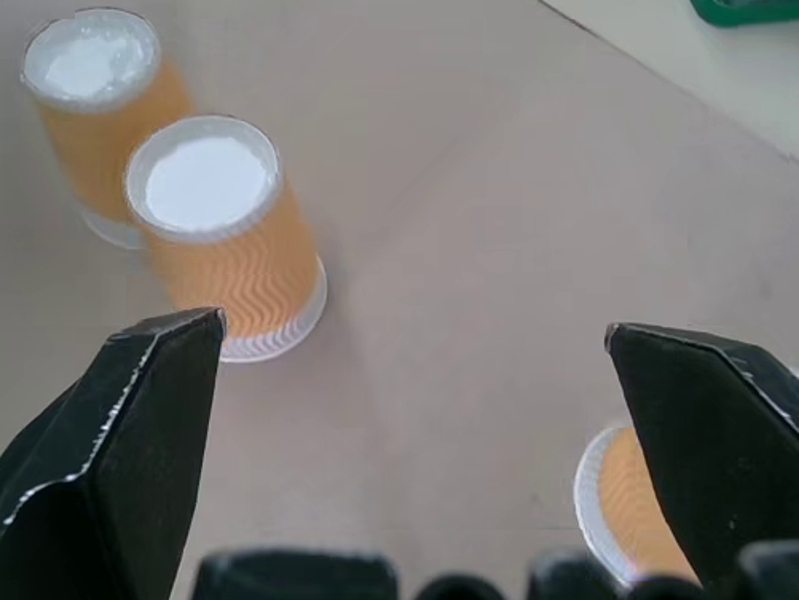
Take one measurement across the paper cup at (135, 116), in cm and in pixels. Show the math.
True size ≈ 5.8 cm
Endpoints: (56, 152), (187, 94)
Apparent size = √((187 - 56)² + (152 - 94)²) = 143 px
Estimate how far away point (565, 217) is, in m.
0.307
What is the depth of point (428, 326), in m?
0.279
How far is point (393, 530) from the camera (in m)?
0.238
